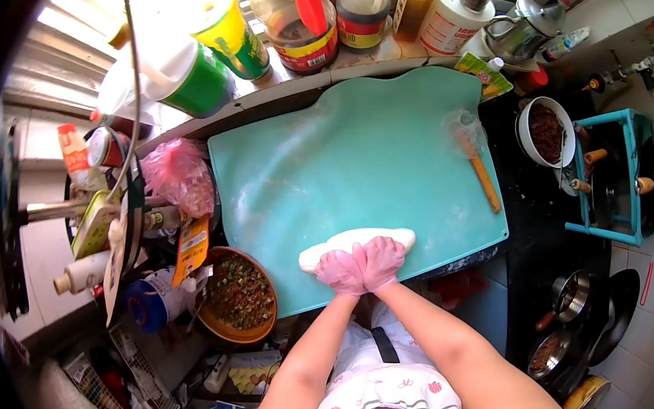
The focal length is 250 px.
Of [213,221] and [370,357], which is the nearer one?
[370,357]

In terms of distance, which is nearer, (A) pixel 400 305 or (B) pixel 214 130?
(A) pixel 400 305

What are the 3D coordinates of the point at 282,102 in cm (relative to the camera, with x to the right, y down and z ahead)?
(-10.5, -23.0, 53.0)

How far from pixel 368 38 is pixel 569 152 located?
1.717 ft

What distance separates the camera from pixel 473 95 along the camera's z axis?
0.499 meters

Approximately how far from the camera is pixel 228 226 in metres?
0.585

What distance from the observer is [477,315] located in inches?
30.43

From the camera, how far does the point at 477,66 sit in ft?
1.229

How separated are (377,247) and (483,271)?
577mm

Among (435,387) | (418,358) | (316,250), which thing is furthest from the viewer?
(316,250)

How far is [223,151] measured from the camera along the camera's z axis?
1.865 ft

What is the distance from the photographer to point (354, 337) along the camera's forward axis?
0.627 metres

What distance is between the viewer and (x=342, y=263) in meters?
0.470

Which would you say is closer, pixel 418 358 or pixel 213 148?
pixel 418 358

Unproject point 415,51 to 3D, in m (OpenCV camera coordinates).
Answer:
(0.165, -0.315, 0.419)

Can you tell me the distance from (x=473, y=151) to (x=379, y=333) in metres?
0.492

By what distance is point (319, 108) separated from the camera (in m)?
0.528

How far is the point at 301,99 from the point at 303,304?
479mm

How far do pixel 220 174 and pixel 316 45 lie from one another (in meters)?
0.377

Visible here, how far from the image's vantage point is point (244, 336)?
1.811ft

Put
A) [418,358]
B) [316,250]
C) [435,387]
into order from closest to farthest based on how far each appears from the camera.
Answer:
1. [435,387]
2. [418,358]
3. [316,250]

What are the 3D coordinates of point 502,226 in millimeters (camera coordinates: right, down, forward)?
(461, 53, 544)

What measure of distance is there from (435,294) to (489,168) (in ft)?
3.051
